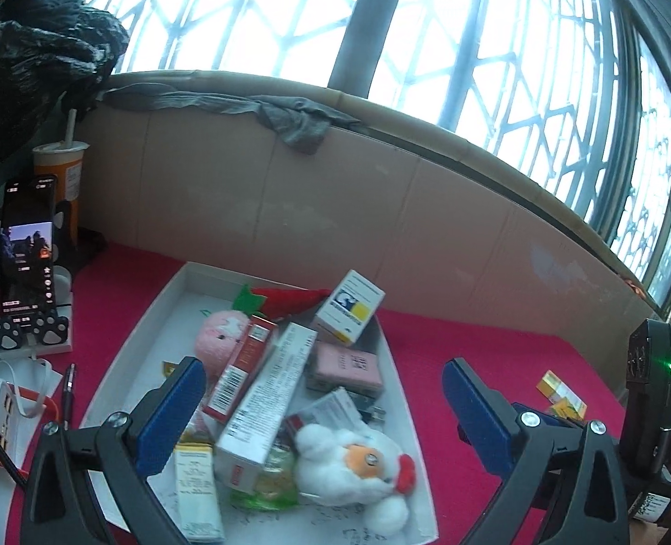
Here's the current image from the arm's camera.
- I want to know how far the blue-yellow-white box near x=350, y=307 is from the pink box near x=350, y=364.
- 2.5 in
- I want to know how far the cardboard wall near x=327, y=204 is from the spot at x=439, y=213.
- 6.7 in
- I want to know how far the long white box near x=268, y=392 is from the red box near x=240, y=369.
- 1.0 in
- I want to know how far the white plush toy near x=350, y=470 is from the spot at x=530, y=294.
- 21.6 in
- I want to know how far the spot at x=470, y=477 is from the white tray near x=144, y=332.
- 14.0 in
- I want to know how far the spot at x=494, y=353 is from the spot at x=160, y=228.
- 23.5 in
